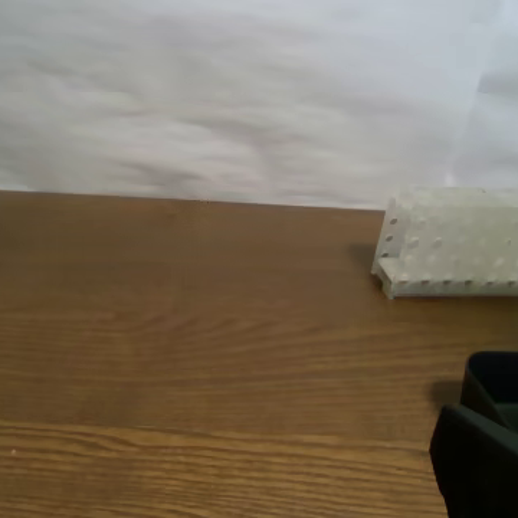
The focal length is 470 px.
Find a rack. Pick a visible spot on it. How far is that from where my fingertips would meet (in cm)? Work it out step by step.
Where the fingertips would meet: at (202, 432), depth ≈ 9.6 cm
Rack: at (478, 245), depth ≈ 43.6 cm
Forward = object depth − fingertip depth = 43.6 − 9.6 = 34.0 cm
Right of the fingertips ≈ 26.0 cm
Down from the fingertips ≈ -5.0 cm
Total distance = √(forward² + right² + down²) = √(34.0² + 26.0² + (-5.0)²) = 43.1 cm
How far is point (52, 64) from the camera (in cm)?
57.0
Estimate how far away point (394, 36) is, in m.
0.531
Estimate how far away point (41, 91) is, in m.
0.587
